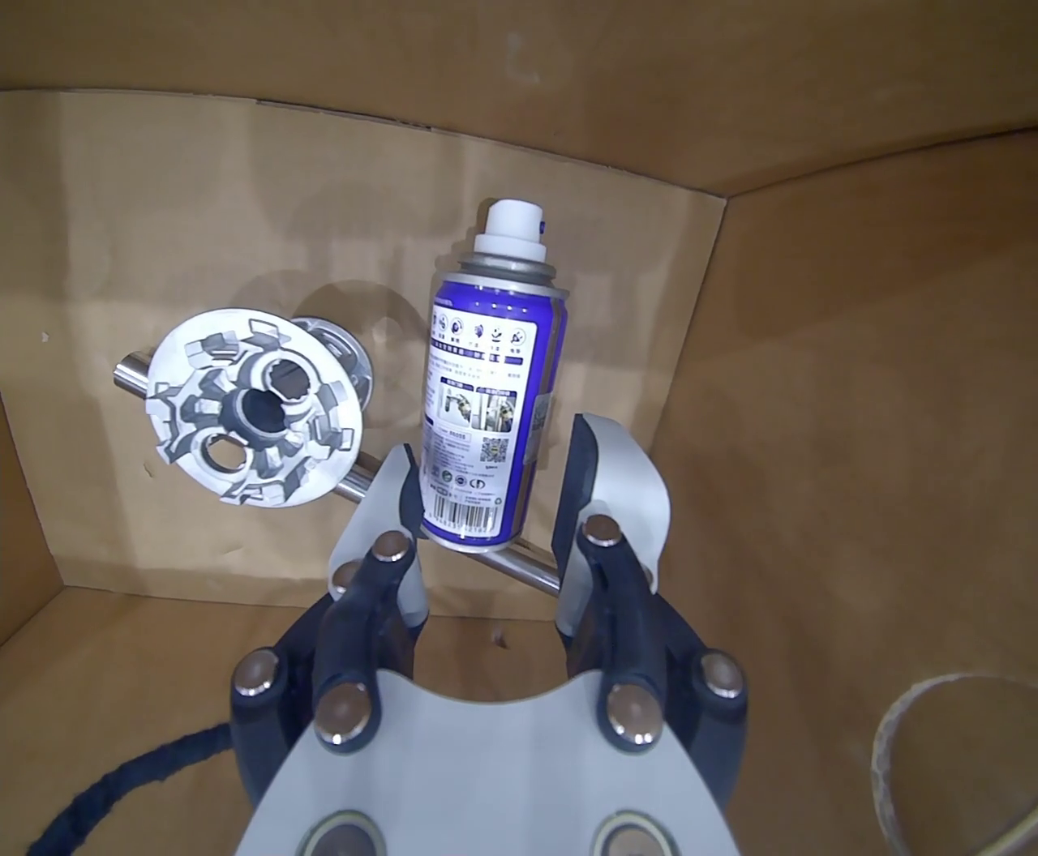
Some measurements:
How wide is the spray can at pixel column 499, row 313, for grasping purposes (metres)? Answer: ~0.040 m
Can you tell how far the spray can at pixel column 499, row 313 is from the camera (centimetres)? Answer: ~10.8 cm
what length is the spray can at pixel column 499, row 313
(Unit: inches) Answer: ~4.5 in
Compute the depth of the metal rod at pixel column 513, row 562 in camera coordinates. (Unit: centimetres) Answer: ~18.2 cm
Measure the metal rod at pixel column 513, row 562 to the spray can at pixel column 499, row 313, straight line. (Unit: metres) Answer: ~0.119 m
